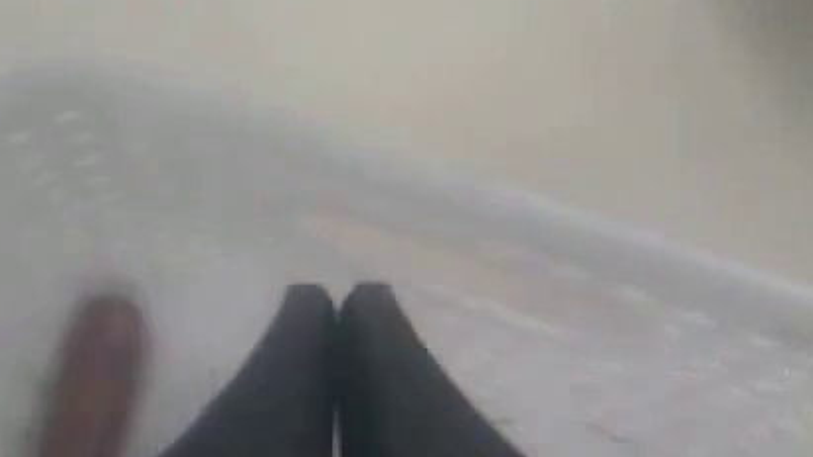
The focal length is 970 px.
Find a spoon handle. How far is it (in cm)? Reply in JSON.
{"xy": [82, 406], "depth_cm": 19.7}
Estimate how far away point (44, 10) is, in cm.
24.7
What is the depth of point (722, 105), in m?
0.25
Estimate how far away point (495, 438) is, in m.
0.08
